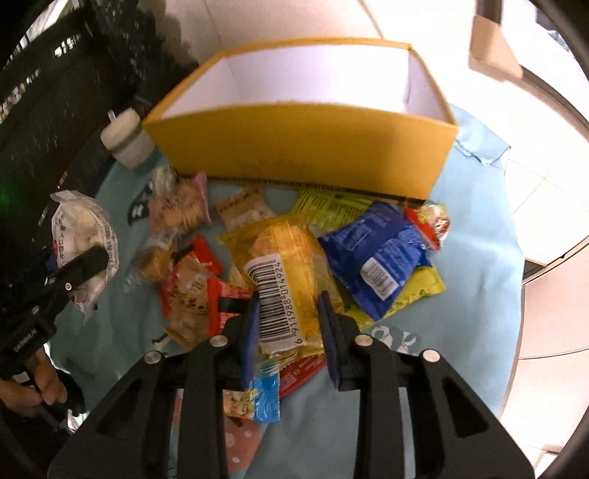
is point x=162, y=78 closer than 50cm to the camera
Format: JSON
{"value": true}

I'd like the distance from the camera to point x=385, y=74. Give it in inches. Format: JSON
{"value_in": 10.1}

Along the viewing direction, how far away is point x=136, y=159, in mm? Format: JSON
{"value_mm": 290}

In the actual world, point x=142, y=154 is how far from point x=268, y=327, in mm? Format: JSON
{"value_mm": 363}

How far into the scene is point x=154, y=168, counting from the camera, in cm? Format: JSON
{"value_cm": 30.3}

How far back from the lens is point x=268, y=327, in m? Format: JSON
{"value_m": 0.113}

